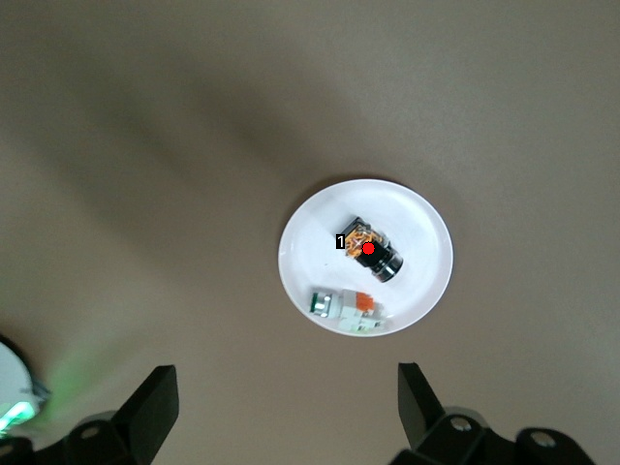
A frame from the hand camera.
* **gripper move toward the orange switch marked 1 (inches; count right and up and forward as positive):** [2.7, 0.8, 8.6]
